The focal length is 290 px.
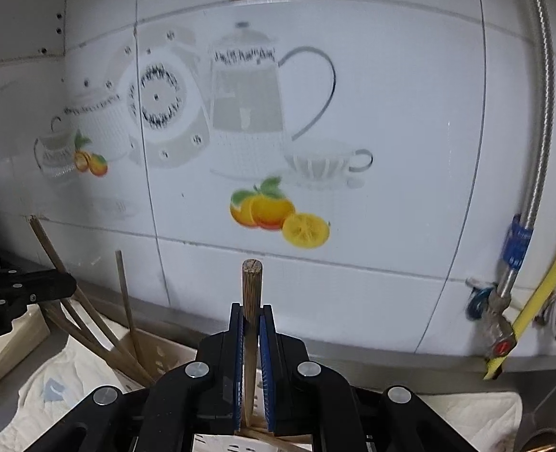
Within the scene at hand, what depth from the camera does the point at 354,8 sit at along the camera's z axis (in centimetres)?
18.7

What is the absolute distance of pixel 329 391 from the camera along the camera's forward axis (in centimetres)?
6.8

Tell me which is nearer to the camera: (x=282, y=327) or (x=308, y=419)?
(x=308, y=419)

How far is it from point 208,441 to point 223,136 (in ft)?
1.023

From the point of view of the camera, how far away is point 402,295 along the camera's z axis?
286 mm

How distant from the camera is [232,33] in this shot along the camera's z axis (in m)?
0.217

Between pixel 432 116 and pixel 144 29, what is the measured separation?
28.1 centimetres

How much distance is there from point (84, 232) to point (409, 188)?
41.8cm

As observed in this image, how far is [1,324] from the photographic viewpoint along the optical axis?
3.93 inches

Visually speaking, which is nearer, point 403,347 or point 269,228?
point 269,228

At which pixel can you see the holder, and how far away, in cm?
[243,450], 23.8 cm

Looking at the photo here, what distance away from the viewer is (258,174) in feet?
0.884

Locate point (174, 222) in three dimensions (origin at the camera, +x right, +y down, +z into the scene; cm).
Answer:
(-11.5, -0.4, 31.5)

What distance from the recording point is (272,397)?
0.071 meters

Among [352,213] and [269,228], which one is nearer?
[352,213]

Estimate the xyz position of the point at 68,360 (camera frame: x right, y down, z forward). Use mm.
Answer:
(-343, 222, 359)

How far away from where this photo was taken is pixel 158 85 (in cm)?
25.1

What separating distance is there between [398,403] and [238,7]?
0.284 meters
